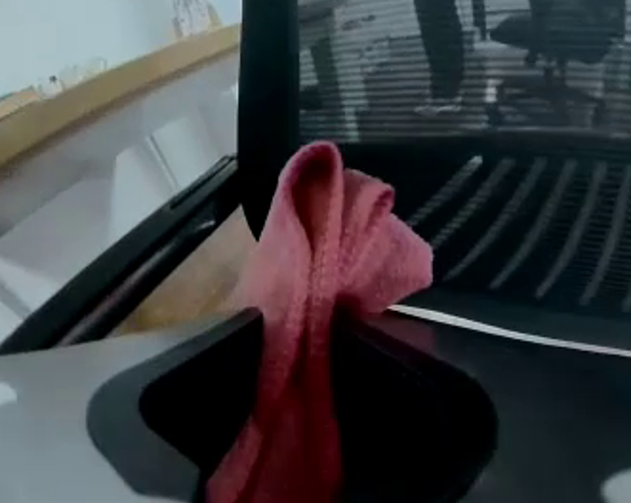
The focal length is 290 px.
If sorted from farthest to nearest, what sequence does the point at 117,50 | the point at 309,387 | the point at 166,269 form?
the point at 117,50 → the point at 166,269 → the point at 309,387

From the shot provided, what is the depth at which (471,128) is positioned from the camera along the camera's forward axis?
134 millimetres

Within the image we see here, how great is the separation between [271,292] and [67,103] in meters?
0.204

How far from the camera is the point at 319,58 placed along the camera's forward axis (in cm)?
14.5

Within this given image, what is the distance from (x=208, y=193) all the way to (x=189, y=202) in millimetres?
15

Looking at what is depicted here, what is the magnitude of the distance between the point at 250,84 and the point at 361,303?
0.156m

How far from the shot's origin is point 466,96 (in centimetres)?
12.6

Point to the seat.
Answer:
(605, 231)

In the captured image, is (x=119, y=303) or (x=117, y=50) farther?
(x=117, y=50)

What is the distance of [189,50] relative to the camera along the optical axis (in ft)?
0.702

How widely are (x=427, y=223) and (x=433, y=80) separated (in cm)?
8.5

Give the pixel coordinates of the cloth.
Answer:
[309, 414]

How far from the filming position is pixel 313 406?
103 mm

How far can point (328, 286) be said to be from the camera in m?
0.100

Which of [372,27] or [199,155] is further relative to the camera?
[199,155]

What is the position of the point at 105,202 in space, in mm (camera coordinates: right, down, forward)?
(-888, -161, 1045)

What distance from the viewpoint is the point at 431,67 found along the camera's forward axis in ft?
0.410

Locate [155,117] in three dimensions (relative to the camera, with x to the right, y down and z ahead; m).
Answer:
(-0.159, -0.125, 0.236)

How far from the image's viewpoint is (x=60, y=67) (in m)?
0.680
